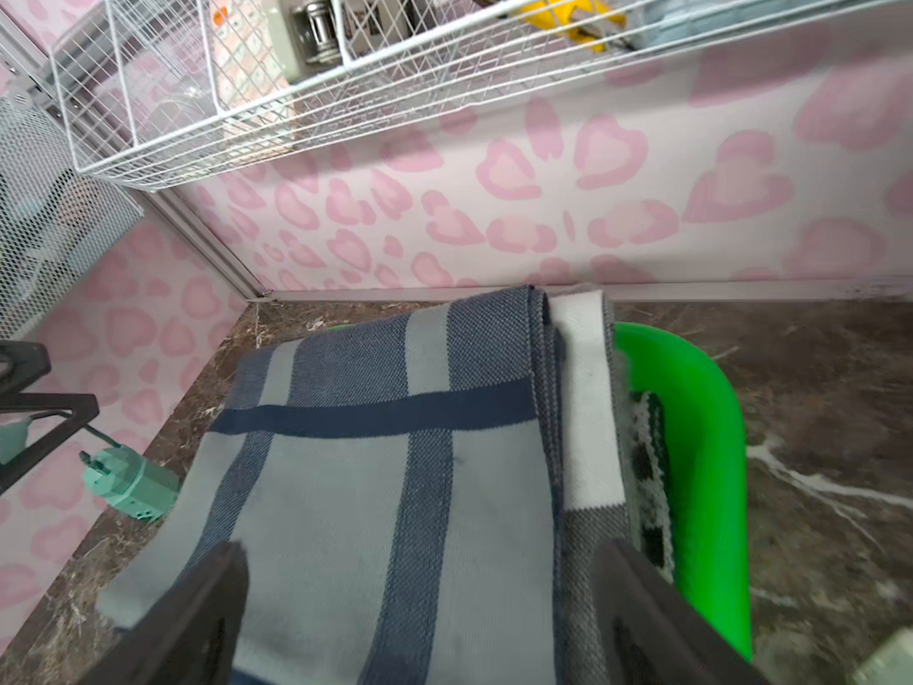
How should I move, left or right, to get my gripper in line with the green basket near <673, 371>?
right

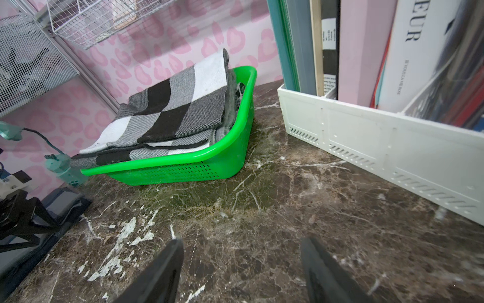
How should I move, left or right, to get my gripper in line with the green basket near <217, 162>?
left

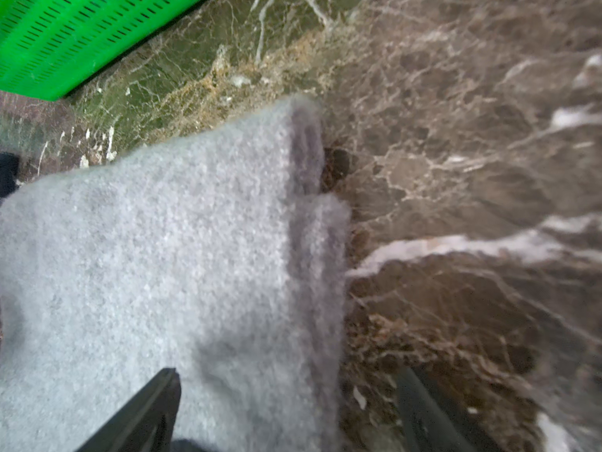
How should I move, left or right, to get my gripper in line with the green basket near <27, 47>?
left

